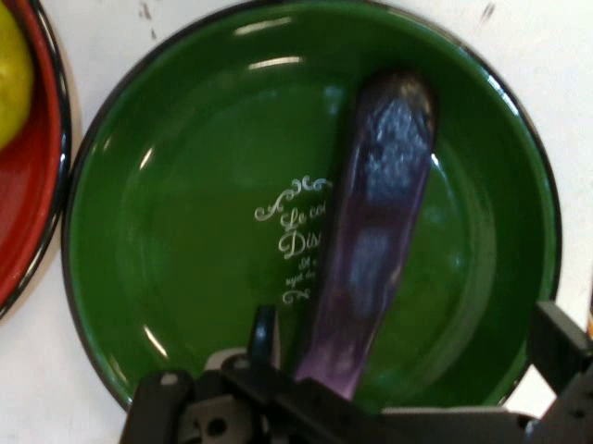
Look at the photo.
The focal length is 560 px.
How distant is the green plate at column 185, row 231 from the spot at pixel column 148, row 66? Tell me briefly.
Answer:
roughly 8.2 centimeters
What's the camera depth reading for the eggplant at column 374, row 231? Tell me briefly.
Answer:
Roughly 25.2 centimeters from the viewpoint.
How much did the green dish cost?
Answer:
The photo can't show how much the green dish cost.
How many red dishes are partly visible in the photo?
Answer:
There is one red dish partly visible.
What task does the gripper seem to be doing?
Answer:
It seems to be picking up a long purple eggplant from a green dish or placing it there.
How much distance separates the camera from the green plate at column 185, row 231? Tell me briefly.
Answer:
Approximately 28.1 centimeters.
